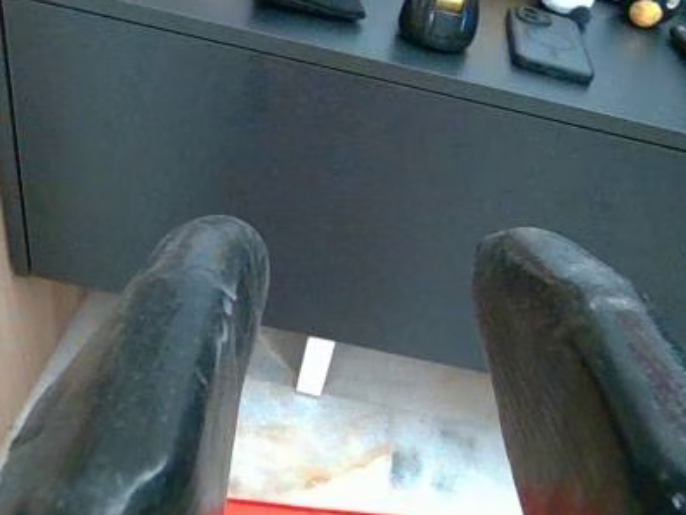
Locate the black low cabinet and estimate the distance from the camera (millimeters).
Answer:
(350, 149), 671 millimeters

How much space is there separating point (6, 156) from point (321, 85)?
0.330 metres

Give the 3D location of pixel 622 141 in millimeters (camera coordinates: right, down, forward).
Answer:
(257, -107, 648)

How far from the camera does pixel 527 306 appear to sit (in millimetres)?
80

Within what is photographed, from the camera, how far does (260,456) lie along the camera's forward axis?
3.155ft

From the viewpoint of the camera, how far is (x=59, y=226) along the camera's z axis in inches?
29.56

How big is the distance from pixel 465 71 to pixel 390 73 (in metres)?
0.070

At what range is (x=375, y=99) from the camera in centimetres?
63.8

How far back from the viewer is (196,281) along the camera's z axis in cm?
7.1

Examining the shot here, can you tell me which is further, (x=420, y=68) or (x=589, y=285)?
(x=420, y=68)

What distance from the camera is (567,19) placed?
0.781 meters

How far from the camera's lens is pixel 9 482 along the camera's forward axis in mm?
60

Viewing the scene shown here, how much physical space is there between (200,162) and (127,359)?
2.120 feet

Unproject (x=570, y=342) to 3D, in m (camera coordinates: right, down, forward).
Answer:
(0.022, 0.008, 0.069)

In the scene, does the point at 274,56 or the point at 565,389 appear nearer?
the point at 565,389

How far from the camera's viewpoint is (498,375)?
9.1 centimetres

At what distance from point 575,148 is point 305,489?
1.861 ft

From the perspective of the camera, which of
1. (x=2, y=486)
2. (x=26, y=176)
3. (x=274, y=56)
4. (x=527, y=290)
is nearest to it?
(x=2, y=486)
